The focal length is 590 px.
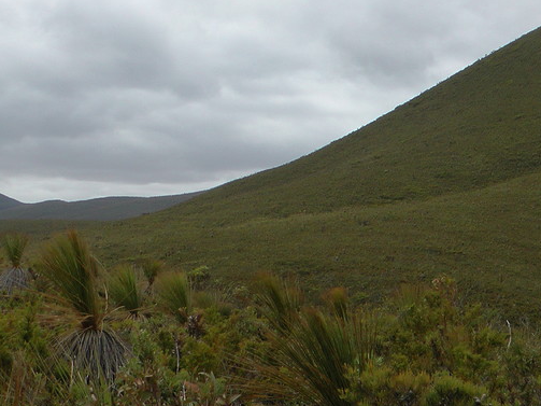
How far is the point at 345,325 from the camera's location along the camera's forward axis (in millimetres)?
3194

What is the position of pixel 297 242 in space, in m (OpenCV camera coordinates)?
(1.39, 1.98, 29.59)

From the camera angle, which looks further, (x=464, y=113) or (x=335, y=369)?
(x=464, y=113)

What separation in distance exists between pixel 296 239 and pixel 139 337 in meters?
27.1

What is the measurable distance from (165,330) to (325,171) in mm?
50913

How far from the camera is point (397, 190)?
1695 inches

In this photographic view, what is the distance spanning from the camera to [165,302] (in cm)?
599

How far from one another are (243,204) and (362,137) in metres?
21.9

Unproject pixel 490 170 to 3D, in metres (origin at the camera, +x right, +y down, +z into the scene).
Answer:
(16.99, -2.48, 44.34)

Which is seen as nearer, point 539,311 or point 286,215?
point 539,311

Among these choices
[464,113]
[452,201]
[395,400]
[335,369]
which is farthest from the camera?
[464,113]

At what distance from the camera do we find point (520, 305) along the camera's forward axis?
20.6 meters

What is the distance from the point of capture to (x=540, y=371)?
3.94 meters

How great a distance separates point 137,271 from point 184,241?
25.0 meters

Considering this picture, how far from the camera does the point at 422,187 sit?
42932mm

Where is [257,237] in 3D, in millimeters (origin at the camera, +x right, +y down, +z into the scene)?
(-618, 1821, 31729)

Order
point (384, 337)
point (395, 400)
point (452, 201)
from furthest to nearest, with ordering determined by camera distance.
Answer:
1. point (452, 201)
2. point (384, 337)
3. point (395, 400)

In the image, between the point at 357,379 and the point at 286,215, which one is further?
the point at 286,215

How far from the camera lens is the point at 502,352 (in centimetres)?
425

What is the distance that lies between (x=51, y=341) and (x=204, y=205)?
4716cm

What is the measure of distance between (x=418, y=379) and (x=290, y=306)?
2668 millimetres

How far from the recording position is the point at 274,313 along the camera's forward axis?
5.01 metres

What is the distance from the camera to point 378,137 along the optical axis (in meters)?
61.5
